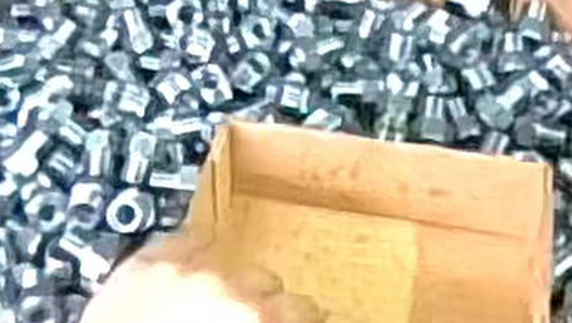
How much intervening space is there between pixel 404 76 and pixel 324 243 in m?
0.148

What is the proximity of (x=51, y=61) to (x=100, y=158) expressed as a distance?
10.6cm

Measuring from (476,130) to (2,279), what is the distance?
0.887ft

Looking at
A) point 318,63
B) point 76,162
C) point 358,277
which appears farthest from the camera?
point 318,63

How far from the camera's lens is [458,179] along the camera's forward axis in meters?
0.540

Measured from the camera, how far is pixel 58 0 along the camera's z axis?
2.326 ft

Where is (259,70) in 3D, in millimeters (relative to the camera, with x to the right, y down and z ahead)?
(-16, -55, 676)

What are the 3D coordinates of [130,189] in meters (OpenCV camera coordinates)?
(-0.082, 0.015, 0.583)

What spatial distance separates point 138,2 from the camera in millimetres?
715

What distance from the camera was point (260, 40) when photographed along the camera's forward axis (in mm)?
687

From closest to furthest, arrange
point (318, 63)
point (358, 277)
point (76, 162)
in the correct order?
point (358, 277), point (76, 162), point (318, 63)

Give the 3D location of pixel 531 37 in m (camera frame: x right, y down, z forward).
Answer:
(0.150, -0.076, 0.684)

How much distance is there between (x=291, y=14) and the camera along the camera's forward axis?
70.4 cm

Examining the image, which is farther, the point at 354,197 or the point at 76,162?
the point at 76,162

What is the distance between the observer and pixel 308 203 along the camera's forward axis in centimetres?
54.9

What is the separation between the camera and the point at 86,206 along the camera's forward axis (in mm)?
566

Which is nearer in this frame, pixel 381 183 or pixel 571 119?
pixel 381 183

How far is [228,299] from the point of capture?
392 mm

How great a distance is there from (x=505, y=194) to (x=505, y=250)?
27 millimetres

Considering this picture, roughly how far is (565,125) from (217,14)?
0.222 metres

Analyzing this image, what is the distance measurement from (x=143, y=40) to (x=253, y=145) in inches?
7.56

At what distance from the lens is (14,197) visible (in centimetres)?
59.8
